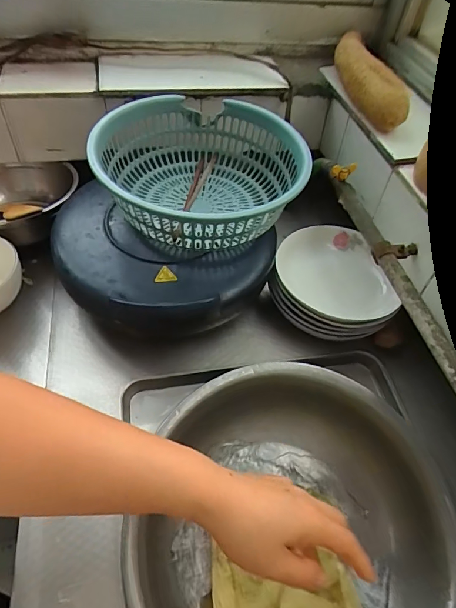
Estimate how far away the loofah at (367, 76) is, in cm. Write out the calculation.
Edge pixels: (336, 47), (404, 122)
Real size ≈ 15.7 cm
Apparent size = √((404 − 336)² + (122 − 47)²) = 101 px
Focal length ≈ 400 px
Depth = focal length × real size / apparent size = 400 × 15.7 / 101 = 62.2 cm
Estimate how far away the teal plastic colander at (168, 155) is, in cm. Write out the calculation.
Edge pixels: (86, 158), (312, 158)
Real size ≈ 31.7 cm
Apparent size = 312 − 86 = 226 px
Depth = focal length × real size / apparent size = 400 × 31.7 / 226 = 56.1 cm
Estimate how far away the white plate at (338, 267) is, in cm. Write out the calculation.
Edge pixels: (279, 278), (387, 278)
Real size ≈ 16.5 cm
Apparent size = 387 − 279 = 108 px
Depth = focal length × real size / apparent size = 400 × 16.5 / 108 = 61.1 cm
